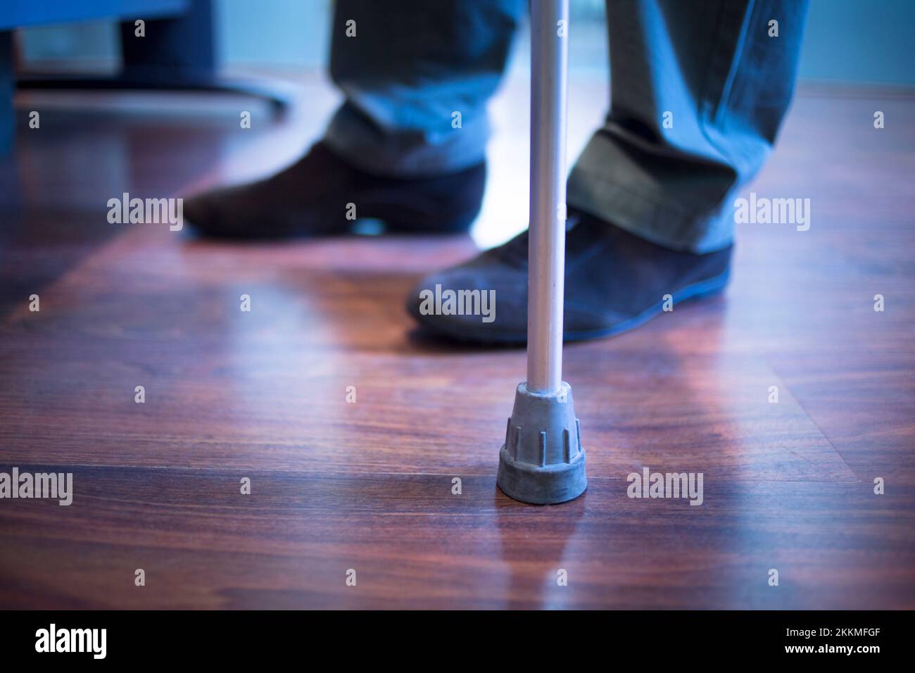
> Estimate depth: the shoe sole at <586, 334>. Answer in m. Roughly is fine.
1.06
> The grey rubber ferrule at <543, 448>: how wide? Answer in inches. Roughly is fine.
2
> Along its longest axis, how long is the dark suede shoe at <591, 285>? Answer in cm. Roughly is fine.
25
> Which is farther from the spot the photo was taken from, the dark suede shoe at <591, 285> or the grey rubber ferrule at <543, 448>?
dark suede shoe
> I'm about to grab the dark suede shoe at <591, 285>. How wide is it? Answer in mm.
95
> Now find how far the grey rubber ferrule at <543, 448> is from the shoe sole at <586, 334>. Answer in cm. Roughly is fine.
25
